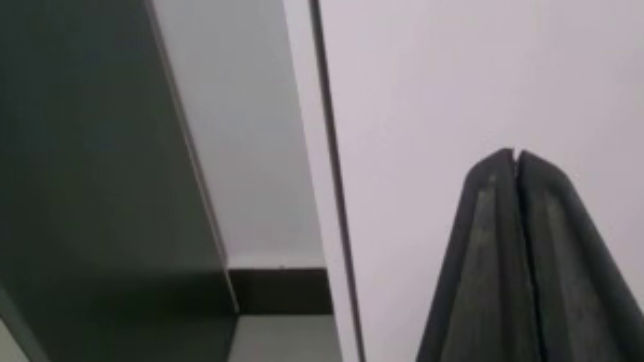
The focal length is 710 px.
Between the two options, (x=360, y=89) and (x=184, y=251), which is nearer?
(x=360, y=89)

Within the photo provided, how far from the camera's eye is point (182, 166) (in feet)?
2.211

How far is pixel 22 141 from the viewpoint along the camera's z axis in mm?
437

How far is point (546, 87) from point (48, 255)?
0.322 m

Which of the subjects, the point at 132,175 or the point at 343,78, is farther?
the point at 132,175

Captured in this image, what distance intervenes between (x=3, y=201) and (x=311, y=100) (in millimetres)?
207

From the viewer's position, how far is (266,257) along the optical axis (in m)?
0.786

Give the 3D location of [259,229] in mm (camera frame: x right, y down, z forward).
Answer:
(-62, 52, 761)

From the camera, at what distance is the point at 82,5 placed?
506 millimetres

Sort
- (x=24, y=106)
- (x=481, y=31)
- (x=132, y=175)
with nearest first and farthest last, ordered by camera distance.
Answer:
(x=481, y=31) → (x=24, y=106) → (x=132, y=175)

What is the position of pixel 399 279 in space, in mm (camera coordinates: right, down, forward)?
(42, 53, 373)

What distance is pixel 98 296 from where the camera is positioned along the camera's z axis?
1.708ft

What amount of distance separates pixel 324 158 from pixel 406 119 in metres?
0.044

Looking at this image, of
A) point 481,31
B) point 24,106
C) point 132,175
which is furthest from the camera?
point 132,175

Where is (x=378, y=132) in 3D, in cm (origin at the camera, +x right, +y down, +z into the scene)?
(2.6, -2.1, 31.3)

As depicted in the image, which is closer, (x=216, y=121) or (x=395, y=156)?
(x=395, y=156)

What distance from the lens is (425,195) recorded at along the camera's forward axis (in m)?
0.333

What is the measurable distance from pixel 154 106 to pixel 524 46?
40.7 cm

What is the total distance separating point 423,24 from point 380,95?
0.038m

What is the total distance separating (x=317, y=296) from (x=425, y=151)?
0.509 metres

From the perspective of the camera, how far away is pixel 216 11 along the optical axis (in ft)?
1.987

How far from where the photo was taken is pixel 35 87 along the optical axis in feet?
1.484

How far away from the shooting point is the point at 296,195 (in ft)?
2.370
